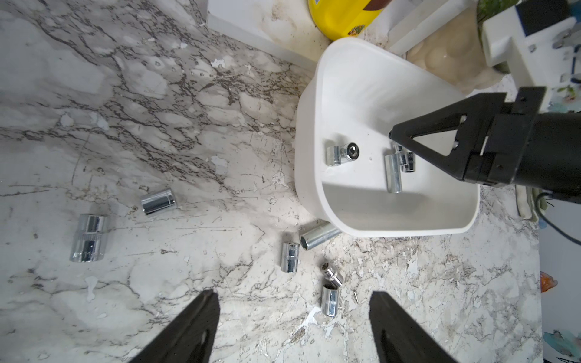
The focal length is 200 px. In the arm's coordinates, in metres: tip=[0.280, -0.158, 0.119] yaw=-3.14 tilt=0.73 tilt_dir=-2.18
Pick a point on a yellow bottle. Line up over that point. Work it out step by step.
Yellow bottle: pixel (342, 18)
Where the gripper would land: (240, 254)
Error right in the picture ≈ 0.079 m
Error up in the picture ≈ 0.213 m
Picture right, in the arm's axes = (cos(yaw), sin(yaw)) = (cos(-3.14), sin(-3.14)) = (-1.000, -0.002)
Picture up, in the arm's axes = (-sin(yaw), cos(yaw)) = (0.002, -1.000)
Move = error right × picture right + error up × picture up = 0.079 × (-1.000, -0.002) + 0.213 × (0.002, -1.000) = (-0.079, -0.213) m
New position = tip + move = (0.280, -0.158) + (-0.079, -0.213) = (0.201, -0.371) m
Length of the move = √((-0.079)² + (-0.213)²) = 0.227 m
Lined up before moving (within 0.02 m)? 0.227 ≥ 0.02, so no
